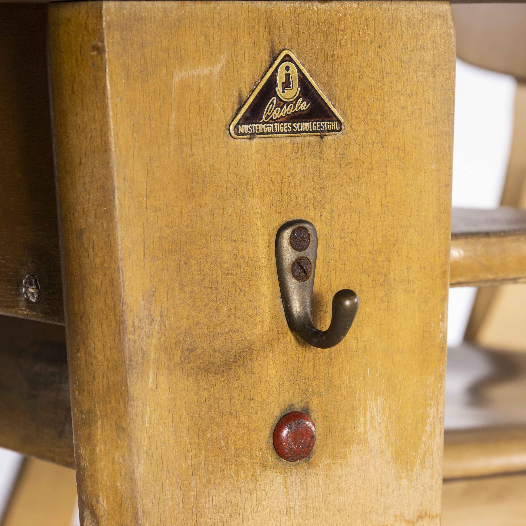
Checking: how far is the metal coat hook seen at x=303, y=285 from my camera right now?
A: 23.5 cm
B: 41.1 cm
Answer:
B
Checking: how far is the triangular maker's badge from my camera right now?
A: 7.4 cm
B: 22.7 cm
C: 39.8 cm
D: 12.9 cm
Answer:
C
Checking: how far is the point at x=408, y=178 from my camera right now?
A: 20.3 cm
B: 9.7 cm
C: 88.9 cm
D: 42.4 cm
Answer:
D
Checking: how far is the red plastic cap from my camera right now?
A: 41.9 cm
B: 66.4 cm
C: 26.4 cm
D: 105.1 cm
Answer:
A
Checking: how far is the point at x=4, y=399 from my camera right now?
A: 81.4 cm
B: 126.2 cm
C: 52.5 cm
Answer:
C
